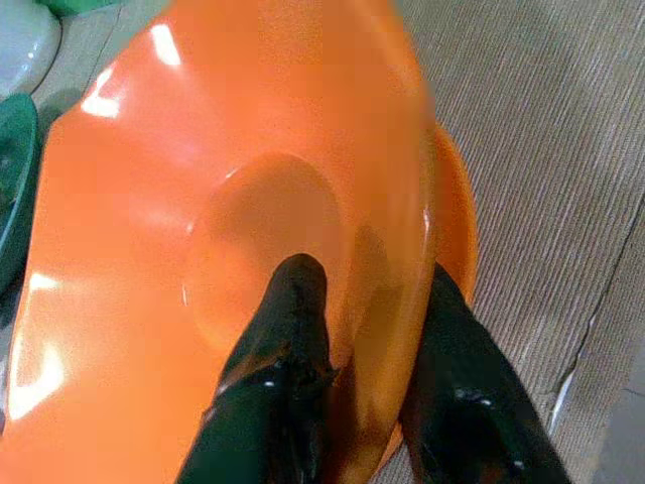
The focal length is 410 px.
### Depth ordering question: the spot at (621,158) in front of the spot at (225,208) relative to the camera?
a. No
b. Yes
b. Yes

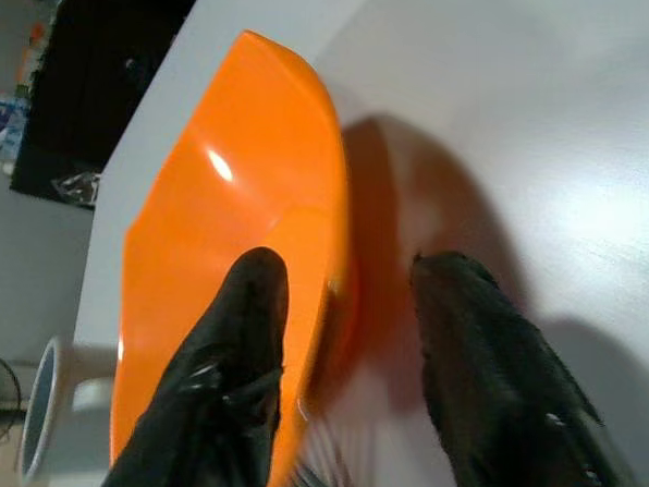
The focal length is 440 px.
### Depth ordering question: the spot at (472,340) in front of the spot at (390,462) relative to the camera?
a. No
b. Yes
b. Yes

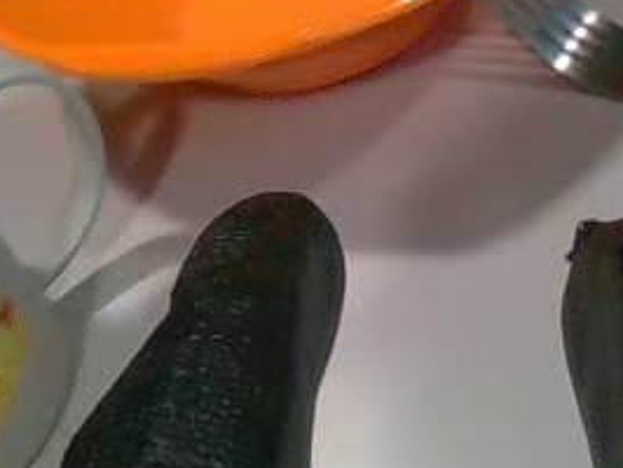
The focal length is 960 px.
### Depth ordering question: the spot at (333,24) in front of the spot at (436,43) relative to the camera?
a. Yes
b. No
a. Yes

